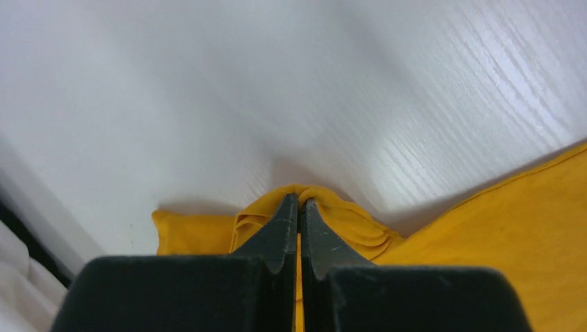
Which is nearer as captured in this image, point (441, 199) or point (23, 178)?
point (441, 199)

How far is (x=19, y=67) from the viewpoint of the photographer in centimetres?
18.9

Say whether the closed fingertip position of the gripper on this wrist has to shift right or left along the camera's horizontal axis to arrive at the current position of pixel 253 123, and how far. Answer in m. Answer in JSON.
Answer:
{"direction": "left", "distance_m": 0.026}

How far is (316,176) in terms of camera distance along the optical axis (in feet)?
0.58

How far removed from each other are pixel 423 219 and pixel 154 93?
0.18m

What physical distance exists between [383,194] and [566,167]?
91mm

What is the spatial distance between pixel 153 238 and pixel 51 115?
106mm

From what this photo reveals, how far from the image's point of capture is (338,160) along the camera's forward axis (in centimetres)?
17.1

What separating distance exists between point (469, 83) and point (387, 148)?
51mm

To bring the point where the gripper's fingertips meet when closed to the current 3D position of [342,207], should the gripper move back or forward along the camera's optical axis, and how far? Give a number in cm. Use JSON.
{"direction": "forward", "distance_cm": 2.1}

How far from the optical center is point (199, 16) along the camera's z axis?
15.9 cm

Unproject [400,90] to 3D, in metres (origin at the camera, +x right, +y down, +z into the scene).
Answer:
(0.052, -0.039, 0.153)

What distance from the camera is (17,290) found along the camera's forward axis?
192mm

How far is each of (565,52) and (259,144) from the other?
6.13 inches

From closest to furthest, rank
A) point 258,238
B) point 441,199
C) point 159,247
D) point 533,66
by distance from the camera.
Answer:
point 258,238
point 533,66
point 441,199
point 159,247

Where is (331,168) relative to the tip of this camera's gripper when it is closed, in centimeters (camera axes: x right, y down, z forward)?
(1.9, -1.8, 2.4)

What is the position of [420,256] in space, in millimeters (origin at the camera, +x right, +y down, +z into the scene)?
(71, 52, 172)

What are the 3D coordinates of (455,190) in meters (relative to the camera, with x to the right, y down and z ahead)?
(0.087, 0.014, 0.164)

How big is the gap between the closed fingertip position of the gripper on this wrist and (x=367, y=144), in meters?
0.05

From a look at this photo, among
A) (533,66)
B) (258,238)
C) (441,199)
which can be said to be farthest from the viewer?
(441,199)

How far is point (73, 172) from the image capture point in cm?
20.7

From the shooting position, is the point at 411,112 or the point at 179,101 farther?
the point at 179,101

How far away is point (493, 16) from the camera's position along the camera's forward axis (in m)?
0.14

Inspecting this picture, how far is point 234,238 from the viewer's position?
185mm

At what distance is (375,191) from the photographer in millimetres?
173

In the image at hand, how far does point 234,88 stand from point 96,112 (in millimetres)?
95

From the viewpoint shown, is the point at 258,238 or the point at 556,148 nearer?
the point at 258,238
